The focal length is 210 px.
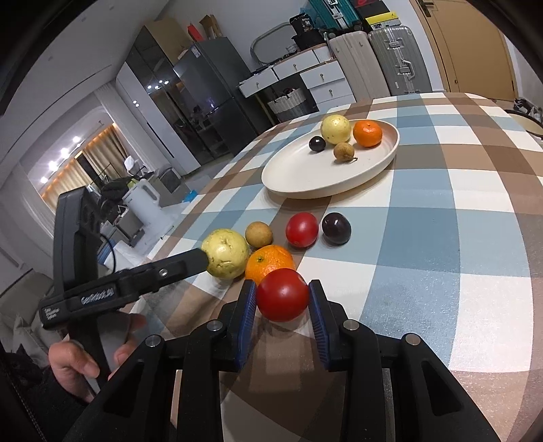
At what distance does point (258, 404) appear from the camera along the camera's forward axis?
10.7 centimetres

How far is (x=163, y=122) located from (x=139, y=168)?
1.348 metres

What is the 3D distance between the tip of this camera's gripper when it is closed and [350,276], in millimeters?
54

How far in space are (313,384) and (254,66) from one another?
2.859m

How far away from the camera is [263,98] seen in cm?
199.1

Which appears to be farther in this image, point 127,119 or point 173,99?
point 127,119

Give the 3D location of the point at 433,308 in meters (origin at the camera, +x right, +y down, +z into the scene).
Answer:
(0.094, 0.045, 0.098)

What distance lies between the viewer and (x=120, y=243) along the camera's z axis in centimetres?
61.7

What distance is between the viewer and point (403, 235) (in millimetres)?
145

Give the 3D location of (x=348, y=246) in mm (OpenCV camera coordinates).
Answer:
(56, 9, 167)

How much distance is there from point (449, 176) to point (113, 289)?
0.954 feet

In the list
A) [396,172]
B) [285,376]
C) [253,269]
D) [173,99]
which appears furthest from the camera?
[173,99]

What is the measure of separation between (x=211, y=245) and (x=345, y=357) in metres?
0.150

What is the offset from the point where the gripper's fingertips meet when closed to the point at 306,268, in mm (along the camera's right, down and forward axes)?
(20, -9, 45)

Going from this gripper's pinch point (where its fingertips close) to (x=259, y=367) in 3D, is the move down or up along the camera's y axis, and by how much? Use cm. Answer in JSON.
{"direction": "down", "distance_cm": 5.9}

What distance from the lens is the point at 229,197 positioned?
37.3 cm

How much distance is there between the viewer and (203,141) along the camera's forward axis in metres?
2.822

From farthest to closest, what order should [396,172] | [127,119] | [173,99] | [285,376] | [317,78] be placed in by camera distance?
[127,119], [173,99], [317,78], [396,172], [285,376]

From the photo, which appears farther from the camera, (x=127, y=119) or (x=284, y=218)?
(x=127, y=119)

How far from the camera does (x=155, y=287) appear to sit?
0.116 m

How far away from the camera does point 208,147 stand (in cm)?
288.3

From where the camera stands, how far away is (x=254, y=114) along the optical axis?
6.916 feet

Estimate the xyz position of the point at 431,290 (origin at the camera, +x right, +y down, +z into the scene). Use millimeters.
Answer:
(98, 35, 106)

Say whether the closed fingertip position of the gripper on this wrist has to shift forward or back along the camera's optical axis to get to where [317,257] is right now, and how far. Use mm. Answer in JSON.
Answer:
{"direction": "forward", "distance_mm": 47}

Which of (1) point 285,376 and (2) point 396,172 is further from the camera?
(2) point 396,172

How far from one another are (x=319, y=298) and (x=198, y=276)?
0.188 m

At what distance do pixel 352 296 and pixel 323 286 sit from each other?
25 mm
